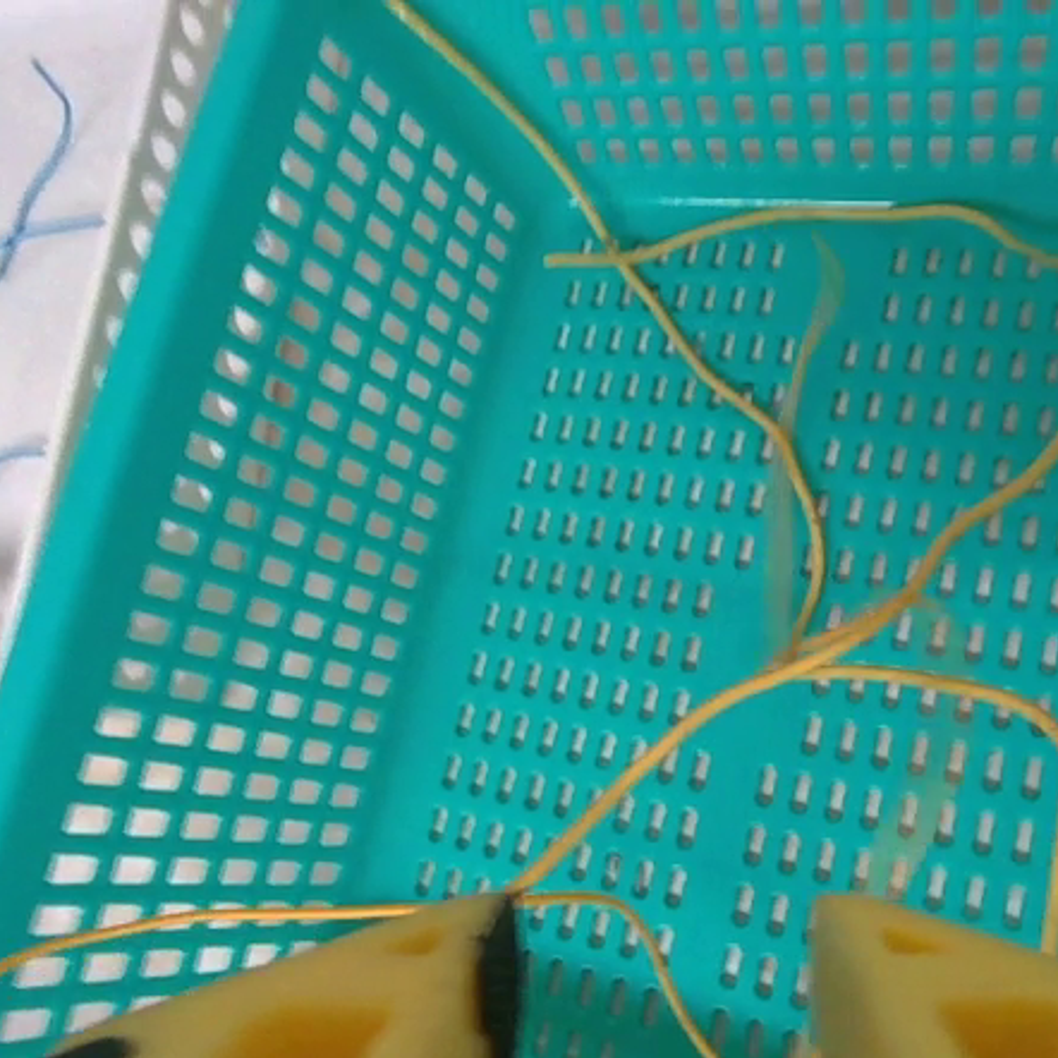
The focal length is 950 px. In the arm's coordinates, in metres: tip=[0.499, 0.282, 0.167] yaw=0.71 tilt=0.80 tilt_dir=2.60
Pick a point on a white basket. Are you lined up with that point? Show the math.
White basket: pixel (1, 365)
Going straight down, the gripper lands at: (848, 898)
Offset right in the image ≈ -0.319 m
Offset up in the image ≈ 0.199 m
Image right, in the arm's axes = (cos(yaw), sin(yaw)) = (cos(0.71), sin(0.71)) = (0.758, 0.652)
Image up, in the arm's axes = (-sin(yaw), cos(yaw)) = (-0.652, 0.758)
Move = offset right × image right + offset up × image up = -0.319 × (0.758, 0.652) + 0.199 × (-0.652, 0.758) = (-0.372, -0.057) m
New position = tip + move = (0.499, 0.282) + (-0.372, -0.057) = (0.127, 0.225) m
Distance to move = √((-0.372)² + (-0.057)²) = 0.376 m
Lined up (within 0.02 m)? 0.376 ≥ 0.02, so no
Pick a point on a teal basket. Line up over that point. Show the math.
Teal basket: pixel (410, 539)
Going straight down, the gripper lands at: (848, 898)
Offset right in the image ≈ -0.117 m
Offset up in the image ≈ 0.098 m
Image right, in the arm's axes = (cos(yaw), sin(yaw)) = (cos(0.71), sin(0.71)) = (0.758, 0.652)
Image up, in the arm's axes = (-sin(yaw), cos(yaw)) = (-0.652, 0.758)
Move = offset right × image right + offset up × image up = -0.117 × (0.758, 0.652) + 0.098 × (-0.652, 0.758) = (-0.153, -0.002) m
New position = tip + move = (0.499, 0.282) + (-0.153, -0.002) = (0.346, 0.280) m
Distance to move = √((-0.153)² + (-0.002)²) = 0.153 m
Lined up before the move (within 0.02 m)? 0.153 ≥ 0.02, so no
